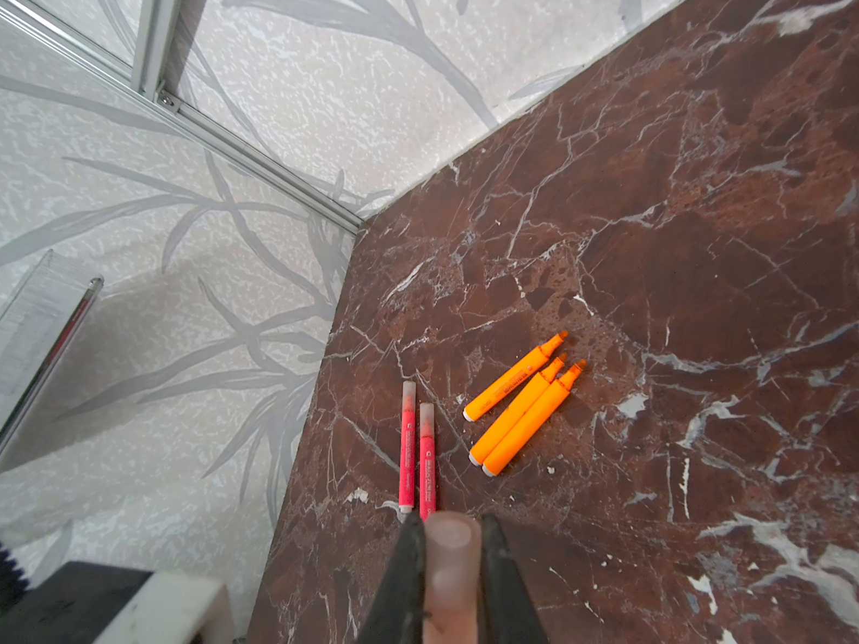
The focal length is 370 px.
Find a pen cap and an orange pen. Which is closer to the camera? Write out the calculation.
Pen cap: pixel (425, 407), depth ≈ 40.7 cm
Orange pen: pixel (552, 397), depth ≈ 29.6 cm
Depths: 29.6 < 40.7
Closer: orange pen
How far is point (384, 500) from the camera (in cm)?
41.9
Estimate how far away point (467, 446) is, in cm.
35.8
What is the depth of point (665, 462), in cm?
23.5
